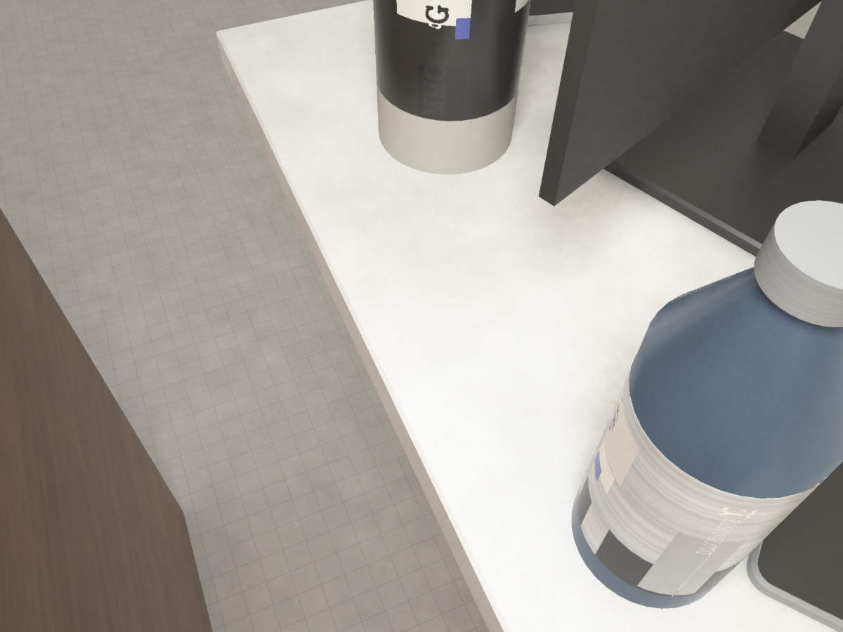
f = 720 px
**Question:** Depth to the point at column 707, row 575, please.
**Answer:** Somewhere near 25.7 centimeters.

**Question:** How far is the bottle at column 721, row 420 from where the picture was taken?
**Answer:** Estimated at 19.2 centimeters.

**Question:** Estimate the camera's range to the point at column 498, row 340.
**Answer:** It's 36.8 centimeters away.

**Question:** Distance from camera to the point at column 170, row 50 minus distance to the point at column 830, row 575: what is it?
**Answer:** 155.5 centimeters more distance.

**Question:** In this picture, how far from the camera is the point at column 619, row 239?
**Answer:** That's 41.5 centimeters.

